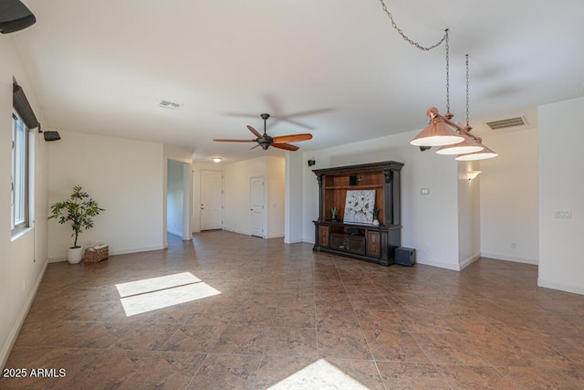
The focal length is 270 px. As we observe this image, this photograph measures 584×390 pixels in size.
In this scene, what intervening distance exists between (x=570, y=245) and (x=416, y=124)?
2829mm

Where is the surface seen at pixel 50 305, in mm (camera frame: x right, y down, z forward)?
(-2947, 1348, 3311)

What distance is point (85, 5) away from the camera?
1.95 metres

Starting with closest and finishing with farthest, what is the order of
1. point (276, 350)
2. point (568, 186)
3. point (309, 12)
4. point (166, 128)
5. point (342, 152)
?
point (309, 12) → point (276, 350) → point (568, 186) → point (166, 128) → point (342, 152)

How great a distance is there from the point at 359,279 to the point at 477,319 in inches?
68.1

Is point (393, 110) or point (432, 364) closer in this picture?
point (432, 364)

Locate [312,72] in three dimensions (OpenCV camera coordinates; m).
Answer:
(0.22, -1.33, 2.96)

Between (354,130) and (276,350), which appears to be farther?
(354,130)

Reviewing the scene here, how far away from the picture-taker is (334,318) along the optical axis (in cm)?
299

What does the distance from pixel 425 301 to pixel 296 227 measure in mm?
4696

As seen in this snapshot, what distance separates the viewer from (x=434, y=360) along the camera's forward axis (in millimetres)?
2230

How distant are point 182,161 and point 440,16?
23.1 ft

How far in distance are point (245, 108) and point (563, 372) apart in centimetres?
431

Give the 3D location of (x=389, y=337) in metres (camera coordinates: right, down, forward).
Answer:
(0.93, 1.36, 2.59)

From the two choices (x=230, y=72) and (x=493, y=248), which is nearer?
(x=230, y=72)

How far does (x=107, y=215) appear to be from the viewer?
5973mm

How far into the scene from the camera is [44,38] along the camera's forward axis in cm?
235

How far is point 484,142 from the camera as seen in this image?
585cm

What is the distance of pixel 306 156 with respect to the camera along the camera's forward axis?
791 centimetres

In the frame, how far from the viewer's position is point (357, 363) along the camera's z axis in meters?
2.19

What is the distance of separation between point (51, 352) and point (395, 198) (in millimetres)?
5495

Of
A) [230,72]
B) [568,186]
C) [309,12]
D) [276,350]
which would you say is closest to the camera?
[309,12]

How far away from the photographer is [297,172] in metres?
7.85
